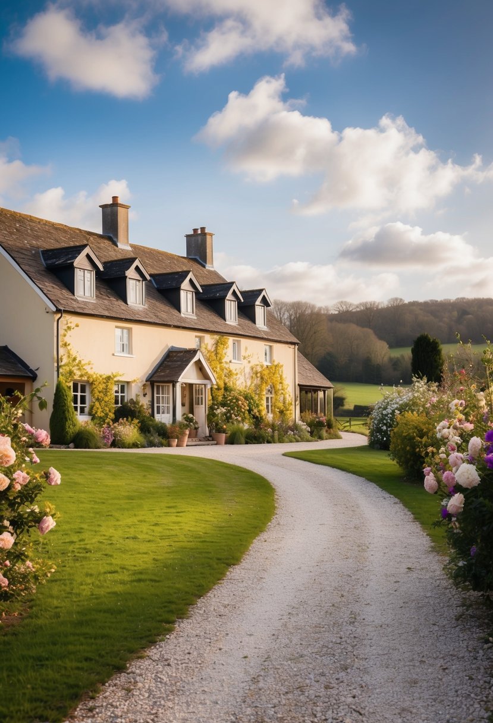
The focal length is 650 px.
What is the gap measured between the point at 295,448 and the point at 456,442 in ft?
63.3

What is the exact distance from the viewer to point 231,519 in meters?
11.4

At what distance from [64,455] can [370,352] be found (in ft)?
162

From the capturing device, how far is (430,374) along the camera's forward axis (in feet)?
120

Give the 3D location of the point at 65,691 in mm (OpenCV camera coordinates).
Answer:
(-1267, 2316, 4531)

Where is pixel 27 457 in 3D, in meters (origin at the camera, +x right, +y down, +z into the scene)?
(-2.15, 0.94, 6.35)

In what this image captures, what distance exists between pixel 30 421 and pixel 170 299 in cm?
936

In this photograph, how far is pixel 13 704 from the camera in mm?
4324

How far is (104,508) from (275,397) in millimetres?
23804

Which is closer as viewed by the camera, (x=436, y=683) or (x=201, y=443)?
(x=436, y=683)

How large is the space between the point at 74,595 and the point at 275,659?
8.74ft

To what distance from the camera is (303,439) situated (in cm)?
3256

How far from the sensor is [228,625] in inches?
237

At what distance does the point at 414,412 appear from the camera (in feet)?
72.1

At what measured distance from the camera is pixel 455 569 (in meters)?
6.37

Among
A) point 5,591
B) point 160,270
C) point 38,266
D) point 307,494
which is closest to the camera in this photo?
point 5,591

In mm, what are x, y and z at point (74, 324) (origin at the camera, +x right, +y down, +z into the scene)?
(-6536, -1386, 24500)

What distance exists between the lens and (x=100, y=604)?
654 centimetres

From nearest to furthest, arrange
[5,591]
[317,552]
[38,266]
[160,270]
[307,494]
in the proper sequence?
[5,591] → [317,552] → [307,494] → [38,266] → [160,270]

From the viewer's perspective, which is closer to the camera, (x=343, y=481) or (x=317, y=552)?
(x=317, y=552)

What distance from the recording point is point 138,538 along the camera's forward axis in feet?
31.6

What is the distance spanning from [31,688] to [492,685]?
10.7 ft

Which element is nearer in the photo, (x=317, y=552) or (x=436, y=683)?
(x=436, y=683)
